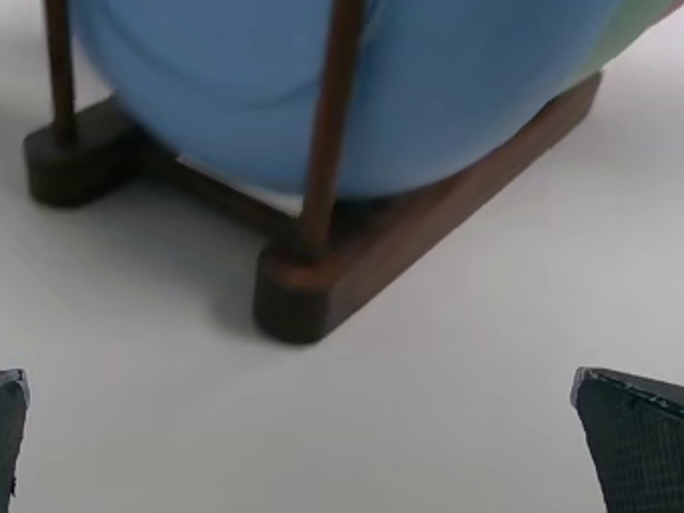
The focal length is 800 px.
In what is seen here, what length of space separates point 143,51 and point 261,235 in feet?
0.22

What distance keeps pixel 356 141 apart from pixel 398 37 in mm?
31

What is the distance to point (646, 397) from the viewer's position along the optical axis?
9.2 centimetres

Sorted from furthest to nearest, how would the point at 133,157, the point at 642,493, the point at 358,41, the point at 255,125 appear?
the point at 133,157, the point at 255,125, the point at 358,41, the point at 642,493

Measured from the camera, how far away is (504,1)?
6.76 inches

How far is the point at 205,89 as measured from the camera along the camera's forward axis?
0.710ft

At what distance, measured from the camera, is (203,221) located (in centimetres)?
25.9

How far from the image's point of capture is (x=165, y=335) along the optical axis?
211 millimetres

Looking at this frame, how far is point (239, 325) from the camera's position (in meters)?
0.22

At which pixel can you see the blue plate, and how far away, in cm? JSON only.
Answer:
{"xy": [388, 5], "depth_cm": 17.6}

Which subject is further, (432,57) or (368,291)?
(368,291)

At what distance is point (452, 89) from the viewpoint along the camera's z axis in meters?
0.19

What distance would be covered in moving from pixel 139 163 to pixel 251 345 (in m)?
0.09

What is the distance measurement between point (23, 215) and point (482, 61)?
14.9cm

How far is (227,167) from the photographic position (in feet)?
0.76

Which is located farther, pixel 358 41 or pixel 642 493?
pixel 358 41

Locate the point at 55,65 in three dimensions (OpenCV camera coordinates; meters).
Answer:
(-0.087, -0.059, 0.237)

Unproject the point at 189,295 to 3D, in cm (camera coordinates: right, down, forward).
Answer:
(-4.4, 1.1, 22.7)
